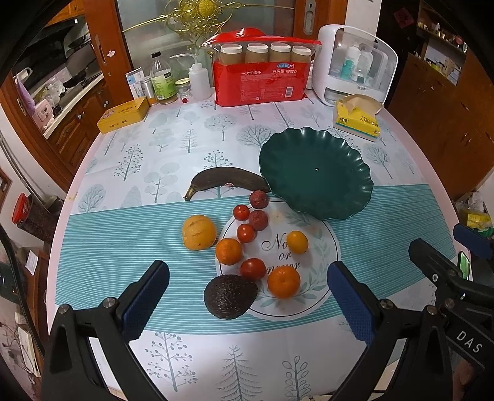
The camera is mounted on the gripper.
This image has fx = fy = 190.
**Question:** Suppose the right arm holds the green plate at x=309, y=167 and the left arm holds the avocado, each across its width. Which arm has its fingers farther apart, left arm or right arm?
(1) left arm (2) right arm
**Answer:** 2

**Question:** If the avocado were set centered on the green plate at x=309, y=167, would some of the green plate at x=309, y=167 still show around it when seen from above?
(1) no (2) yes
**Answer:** 2

